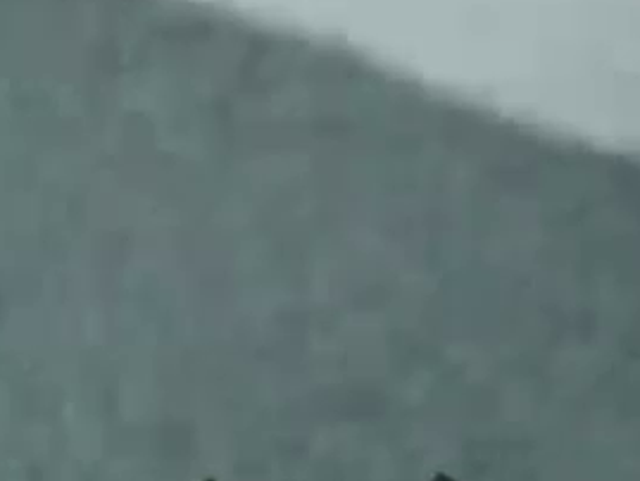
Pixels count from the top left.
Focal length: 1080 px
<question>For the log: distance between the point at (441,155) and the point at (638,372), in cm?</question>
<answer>11.0</answer>
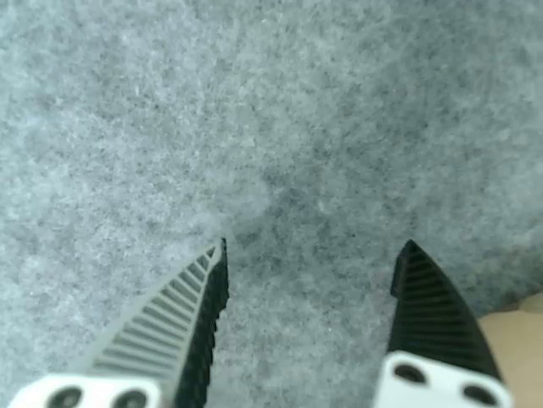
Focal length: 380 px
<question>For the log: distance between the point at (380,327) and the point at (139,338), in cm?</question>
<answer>11.3</answer>
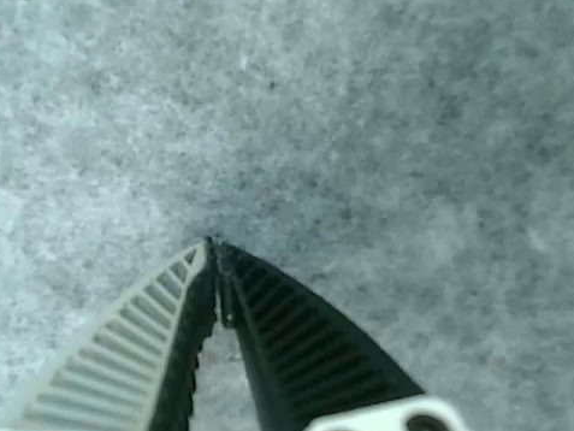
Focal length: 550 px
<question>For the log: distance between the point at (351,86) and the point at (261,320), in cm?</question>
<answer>6.7</answer>
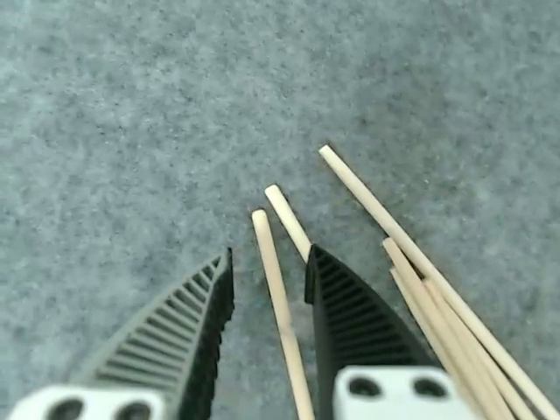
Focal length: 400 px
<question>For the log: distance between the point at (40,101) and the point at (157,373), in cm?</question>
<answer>11.6</answer>
